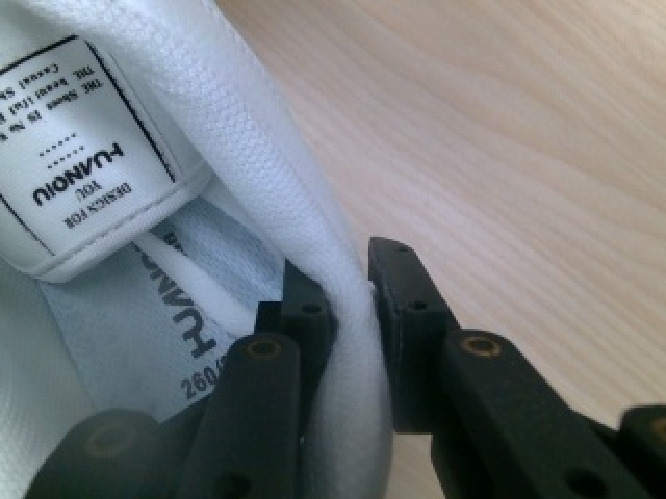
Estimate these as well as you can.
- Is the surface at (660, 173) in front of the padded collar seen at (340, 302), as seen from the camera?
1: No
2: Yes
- 1
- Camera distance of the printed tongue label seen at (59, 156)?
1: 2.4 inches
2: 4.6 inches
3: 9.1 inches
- 2
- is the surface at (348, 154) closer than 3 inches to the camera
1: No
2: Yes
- 1
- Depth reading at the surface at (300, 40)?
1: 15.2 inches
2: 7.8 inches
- 2
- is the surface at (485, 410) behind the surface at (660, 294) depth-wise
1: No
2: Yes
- 1
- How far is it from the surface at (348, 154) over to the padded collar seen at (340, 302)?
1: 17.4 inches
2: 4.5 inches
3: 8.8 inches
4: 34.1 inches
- 2
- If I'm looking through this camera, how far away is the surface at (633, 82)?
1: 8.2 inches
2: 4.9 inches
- 1
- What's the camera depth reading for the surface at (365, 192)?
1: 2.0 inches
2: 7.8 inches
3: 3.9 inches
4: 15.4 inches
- 2
